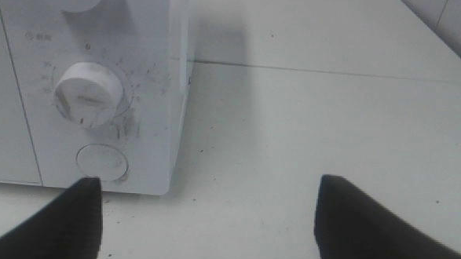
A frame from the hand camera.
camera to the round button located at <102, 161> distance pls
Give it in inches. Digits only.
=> 10.8
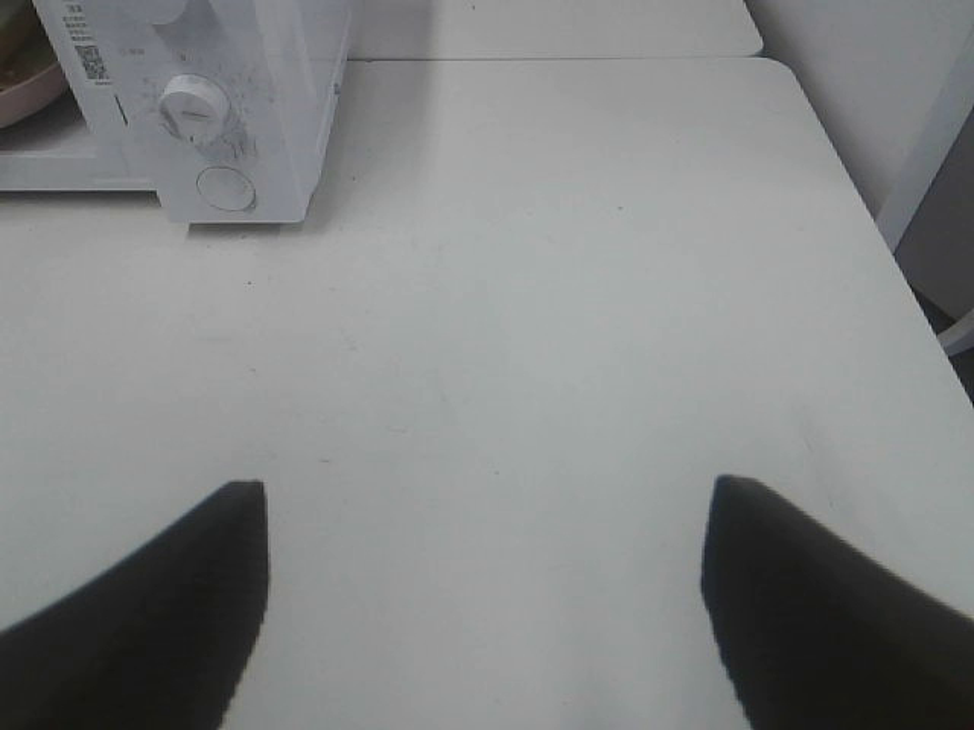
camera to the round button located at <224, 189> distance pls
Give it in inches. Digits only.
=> 19.6
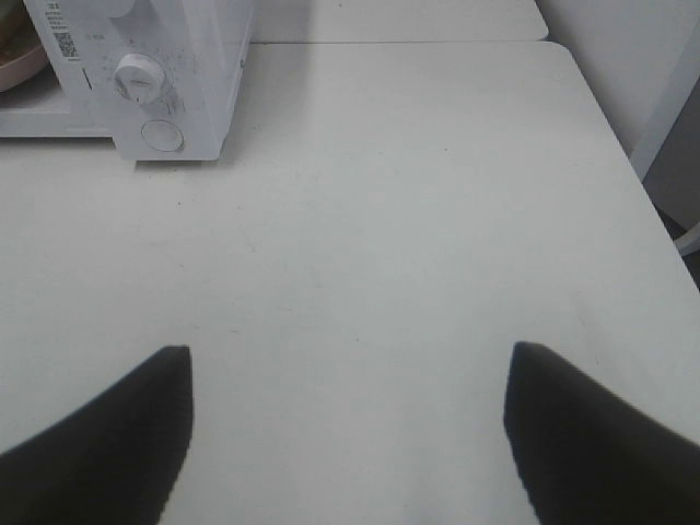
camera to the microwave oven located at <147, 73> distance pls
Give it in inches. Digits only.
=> 17.1
